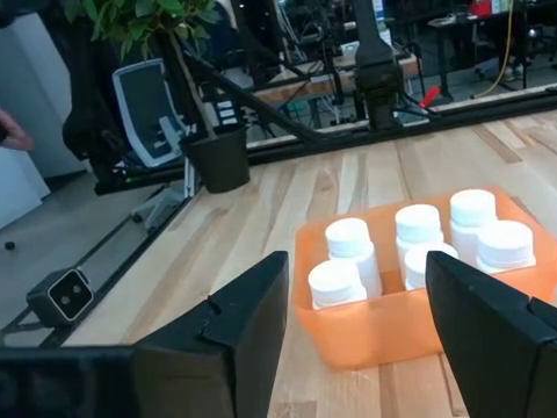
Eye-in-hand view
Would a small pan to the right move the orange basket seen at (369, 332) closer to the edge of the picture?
no

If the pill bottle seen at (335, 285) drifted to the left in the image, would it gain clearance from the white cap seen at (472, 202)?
yes

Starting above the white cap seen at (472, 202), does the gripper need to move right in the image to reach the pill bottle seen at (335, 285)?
no

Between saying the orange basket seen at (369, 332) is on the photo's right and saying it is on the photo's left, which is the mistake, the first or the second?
the second

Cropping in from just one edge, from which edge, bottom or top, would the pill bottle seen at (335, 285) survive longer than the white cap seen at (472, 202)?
top

